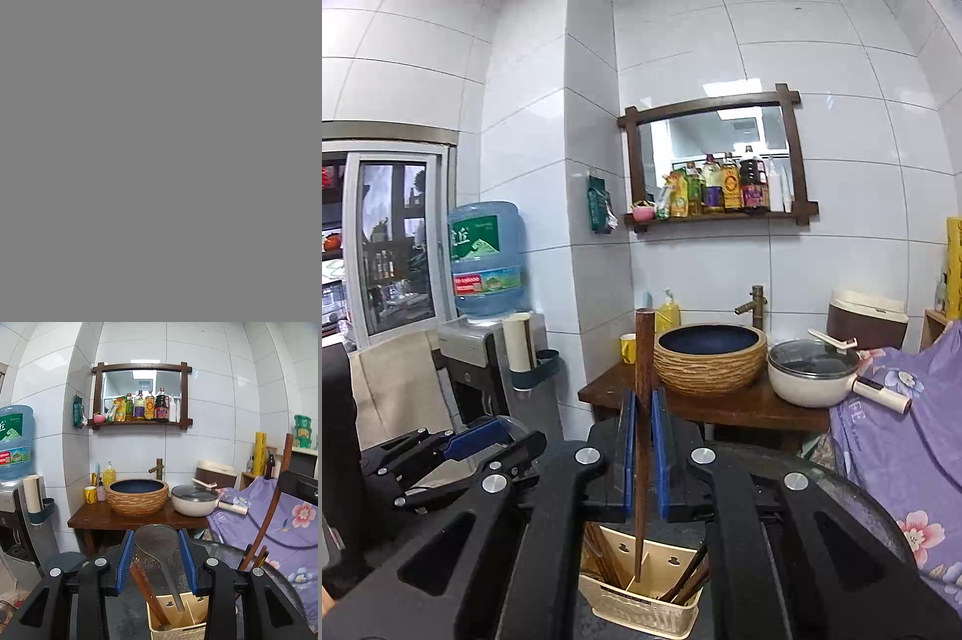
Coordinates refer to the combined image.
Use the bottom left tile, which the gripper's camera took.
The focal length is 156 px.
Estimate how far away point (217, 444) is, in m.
1.162
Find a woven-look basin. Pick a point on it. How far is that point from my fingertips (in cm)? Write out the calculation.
Where the fingertips would meet: pixel (157, 533), depth ~ 13.1 cm
Woven-look basin: pixel (137, 496), depth ~ 78.1 cm
Forward = object depth - fingertip depth = 78.1 - 13.1 = 65.0 cm
Right of the fingertips ~ -10.0 cm
Down from the fingertips ~ -1.3 cm
Total distance = sqrt(forward**2 + right**2 + down**2) = sqrt(65.0**2 + (-10.0)**2 + (-1.3)**2) = 65.8 cm
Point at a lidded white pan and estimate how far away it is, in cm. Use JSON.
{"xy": [194, 500], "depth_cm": 79.3}
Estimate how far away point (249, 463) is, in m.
1.180
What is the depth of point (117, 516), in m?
0.864
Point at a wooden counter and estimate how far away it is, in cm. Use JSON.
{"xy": [96, 514], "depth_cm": 87.0}
